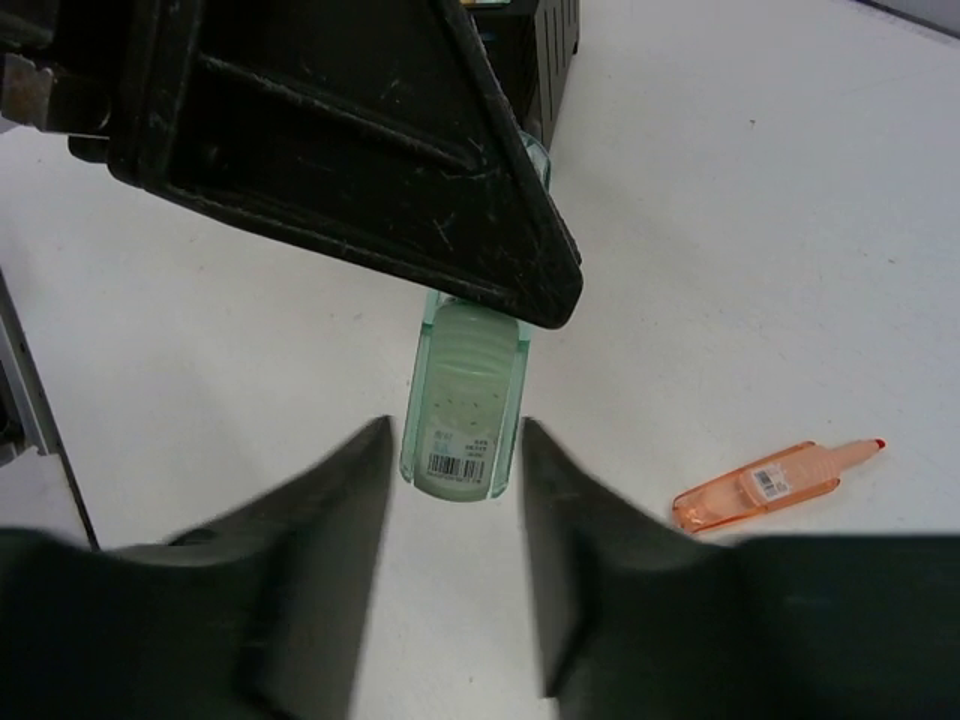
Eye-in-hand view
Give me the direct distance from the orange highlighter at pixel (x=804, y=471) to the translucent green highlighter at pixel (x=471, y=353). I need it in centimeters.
Approximately 24.2 cm
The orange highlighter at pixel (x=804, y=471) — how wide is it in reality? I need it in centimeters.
Approximately 2.5 cm
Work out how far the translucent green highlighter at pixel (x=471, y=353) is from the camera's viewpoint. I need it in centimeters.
Approximately 12.7 cm
